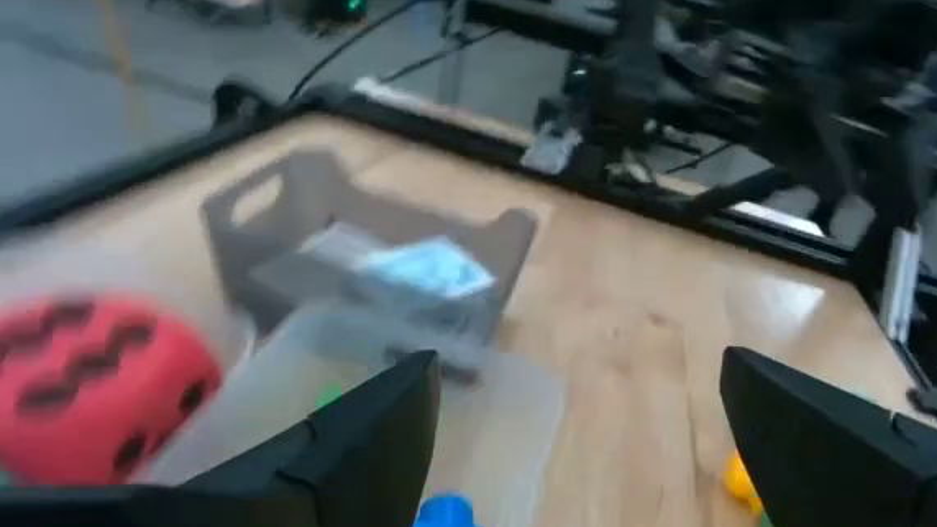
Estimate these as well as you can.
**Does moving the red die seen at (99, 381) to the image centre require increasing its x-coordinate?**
Yes.

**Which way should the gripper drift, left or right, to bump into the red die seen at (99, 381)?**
Left.

